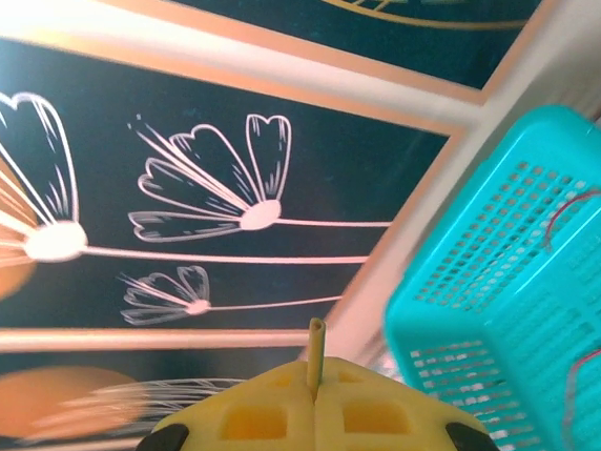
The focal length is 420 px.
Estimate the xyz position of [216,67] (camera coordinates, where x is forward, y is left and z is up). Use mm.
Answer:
(266, 53, 101)

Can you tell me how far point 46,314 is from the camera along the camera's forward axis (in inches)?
16.20

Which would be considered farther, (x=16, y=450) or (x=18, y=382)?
(x=16, y=450)

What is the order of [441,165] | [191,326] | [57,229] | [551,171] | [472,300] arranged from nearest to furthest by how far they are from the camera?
[551,171]
[57,229]
[441,165]
[472,300]
[191,326]

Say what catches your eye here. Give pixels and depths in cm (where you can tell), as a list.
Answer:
- flowered wall panel [211, 221]: 36.4 cm
- teal basket [494, 315]: 41.7 cm
- cable [316, 352]

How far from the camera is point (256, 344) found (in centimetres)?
54.2

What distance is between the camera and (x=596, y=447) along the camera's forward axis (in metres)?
0.320

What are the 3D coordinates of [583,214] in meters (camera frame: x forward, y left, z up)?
(0.335, -0.233, 0.009)

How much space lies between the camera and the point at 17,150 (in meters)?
0.280

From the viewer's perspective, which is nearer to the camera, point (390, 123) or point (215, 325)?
point (390, 123)

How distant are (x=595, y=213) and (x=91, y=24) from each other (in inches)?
15.15

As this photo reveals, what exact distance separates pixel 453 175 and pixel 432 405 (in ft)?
1.131

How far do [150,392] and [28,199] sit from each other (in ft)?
1.223

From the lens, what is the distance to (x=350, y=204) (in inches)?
15.10

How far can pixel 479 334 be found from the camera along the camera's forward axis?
1.393ft

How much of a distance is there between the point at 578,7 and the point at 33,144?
15.18 inches

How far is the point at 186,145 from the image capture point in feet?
0.996

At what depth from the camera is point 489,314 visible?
419 mm
